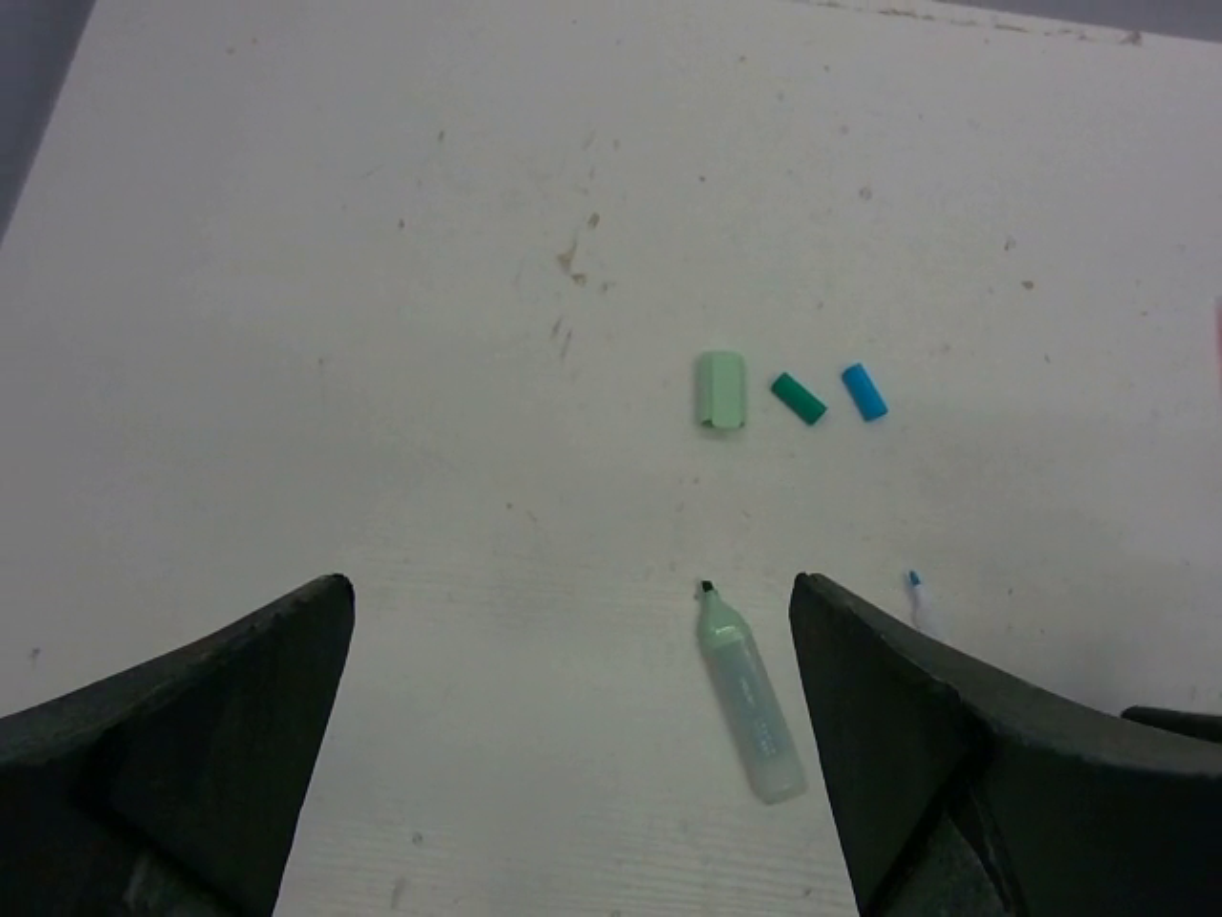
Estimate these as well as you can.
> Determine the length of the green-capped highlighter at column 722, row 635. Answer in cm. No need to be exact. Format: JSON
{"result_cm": 10}
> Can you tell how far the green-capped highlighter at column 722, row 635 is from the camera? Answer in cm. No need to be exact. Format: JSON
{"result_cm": 35}
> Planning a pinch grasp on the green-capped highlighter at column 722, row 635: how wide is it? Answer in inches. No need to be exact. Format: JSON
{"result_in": 1}
